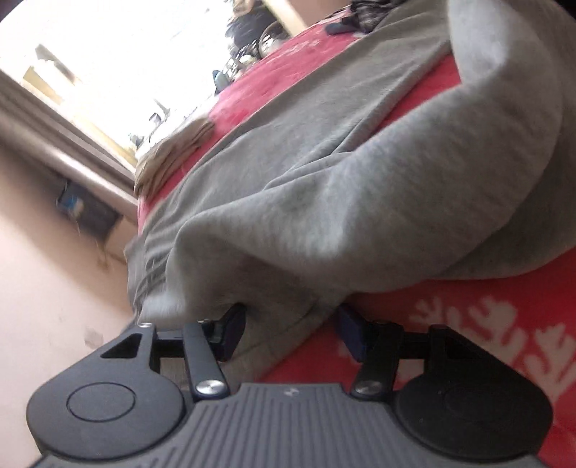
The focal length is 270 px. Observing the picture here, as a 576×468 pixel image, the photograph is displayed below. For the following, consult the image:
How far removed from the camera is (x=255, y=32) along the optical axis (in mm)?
1642

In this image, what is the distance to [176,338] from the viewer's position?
92 mm

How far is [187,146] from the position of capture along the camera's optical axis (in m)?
0.486

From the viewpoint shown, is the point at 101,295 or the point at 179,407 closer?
the point at 179,407

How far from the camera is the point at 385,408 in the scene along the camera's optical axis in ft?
0.164

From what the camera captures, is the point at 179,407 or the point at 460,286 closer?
the point at 179,407

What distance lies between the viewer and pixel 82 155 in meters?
1.096

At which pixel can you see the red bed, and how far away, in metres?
(468,324), 0.105 metres

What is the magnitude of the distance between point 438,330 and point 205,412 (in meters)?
0.083

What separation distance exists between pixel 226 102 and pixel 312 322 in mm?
662

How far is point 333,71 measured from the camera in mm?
330

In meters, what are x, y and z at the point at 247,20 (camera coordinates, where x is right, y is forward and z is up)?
(-0.336, 1.531, 1.776)

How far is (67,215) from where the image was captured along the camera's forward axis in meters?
1.078

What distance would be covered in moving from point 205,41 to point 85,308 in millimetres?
2889

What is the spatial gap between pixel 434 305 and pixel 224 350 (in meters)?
0.103

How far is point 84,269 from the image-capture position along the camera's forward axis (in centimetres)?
104.5

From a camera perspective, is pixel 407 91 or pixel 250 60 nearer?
pixel 407 91

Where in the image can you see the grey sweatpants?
(360,201)

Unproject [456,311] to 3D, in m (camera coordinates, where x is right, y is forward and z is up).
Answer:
(0.082, 0.112, -0.033)
